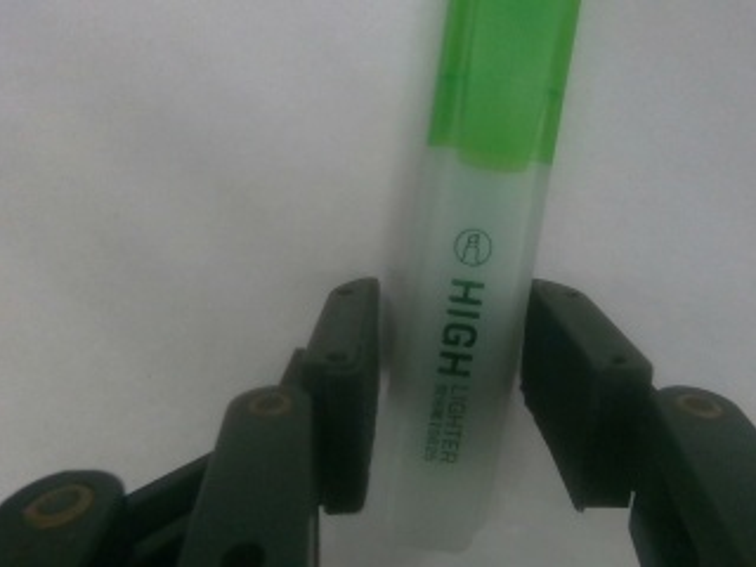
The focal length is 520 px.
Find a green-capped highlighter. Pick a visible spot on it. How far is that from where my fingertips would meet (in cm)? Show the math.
Where the fingertips would meet: at (446, 313), depth ≈ 11.2 cm
Green-capped highlighter: at (509, 36), depth ≈ 8.4 cm
Forward = object depth - fingertip depth = 8.4 - 11.2 = -2.8 cm
Right of the fingertips ≈ 0.8 cm
Down from the fingertips ≈ -4.7 cm
Total distance = √(forward² + right² + down²) = √((-2.8)² + 0.8² + (-4.7)²) = 5.5 cm
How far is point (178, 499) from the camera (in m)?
0.064
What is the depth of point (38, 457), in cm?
12.6
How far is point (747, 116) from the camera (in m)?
0.115
